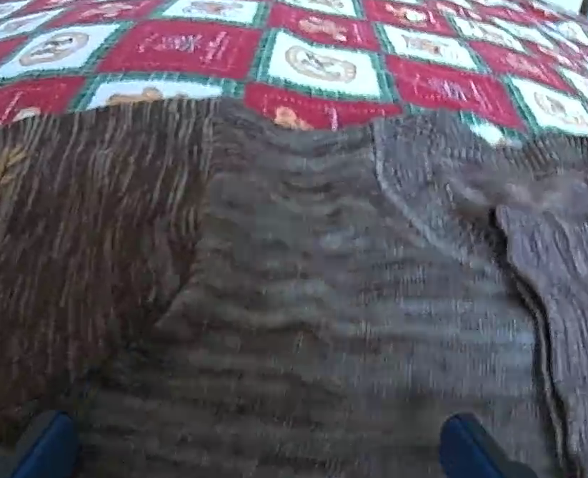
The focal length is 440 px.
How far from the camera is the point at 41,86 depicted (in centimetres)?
23.0

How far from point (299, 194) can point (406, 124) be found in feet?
0.267

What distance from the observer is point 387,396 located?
0.114 meters

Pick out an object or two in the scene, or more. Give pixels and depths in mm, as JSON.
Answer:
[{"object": "small sweater", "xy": [282, 304], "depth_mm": 130}, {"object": "red checked quilt", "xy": [339, 40], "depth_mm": 328}]

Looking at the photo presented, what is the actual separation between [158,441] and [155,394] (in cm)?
1.3

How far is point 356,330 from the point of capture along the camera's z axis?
12.7cm

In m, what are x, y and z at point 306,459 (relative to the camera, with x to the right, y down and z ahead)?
(0.004, 0.055, 0.099)

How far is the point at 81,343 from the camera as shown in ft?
0.355

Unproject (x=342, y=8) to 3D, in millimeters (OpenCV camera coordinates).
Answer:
(54, -238, 405)

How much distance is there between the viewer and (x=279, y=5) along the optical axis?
379 mm

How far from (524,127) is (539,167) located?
6.8cm

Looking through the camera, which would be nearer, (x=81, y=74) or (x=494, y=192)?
(x=494, y=192)

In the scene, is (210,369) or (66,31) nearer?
(210,369)

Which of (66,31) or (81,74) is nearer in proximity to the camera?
(81,74)

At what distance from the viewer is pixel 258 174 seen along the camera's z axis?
170 mm

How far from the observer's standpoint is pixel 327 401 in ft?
0.363

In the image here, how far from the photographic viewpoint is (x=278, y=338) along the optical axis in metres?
0.121

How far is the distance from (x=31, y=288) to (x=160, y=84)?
0.159 m
